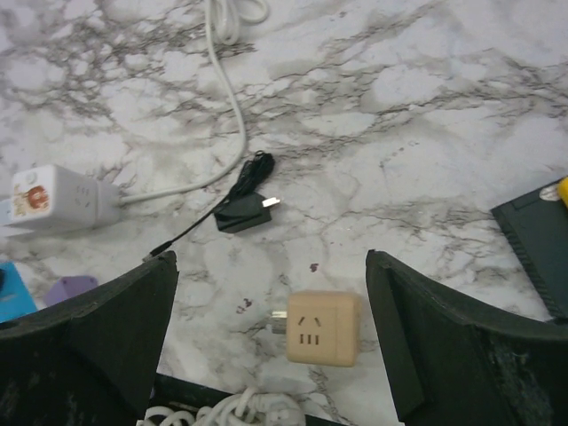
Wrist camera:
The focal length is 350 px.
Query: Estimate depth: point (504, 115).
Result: 321 millimetres
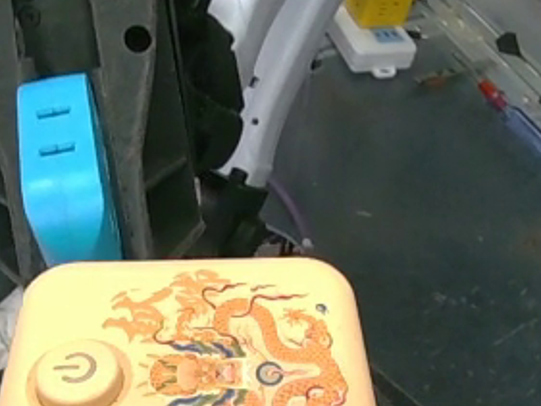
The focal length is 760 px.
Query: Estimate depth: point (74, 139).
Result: 163 millimetres
